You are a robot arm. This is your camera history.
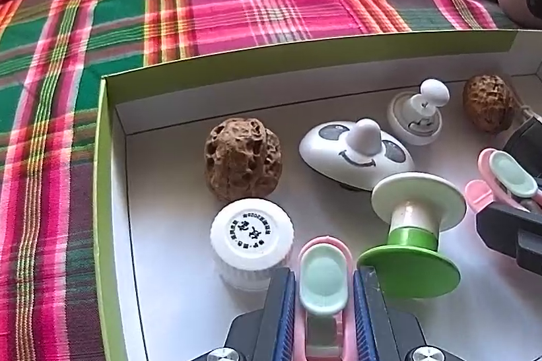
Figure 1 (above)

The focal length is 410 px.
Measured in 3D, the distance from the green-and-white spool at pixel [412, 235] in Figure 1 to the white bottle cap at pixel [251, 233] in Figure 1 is 50 mm.
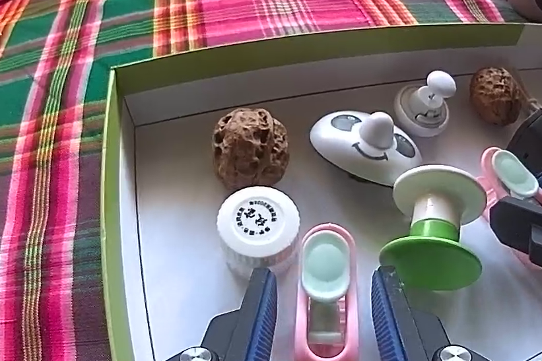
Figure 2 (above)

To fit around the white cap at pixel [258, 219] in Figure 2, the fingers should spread 26 mm.
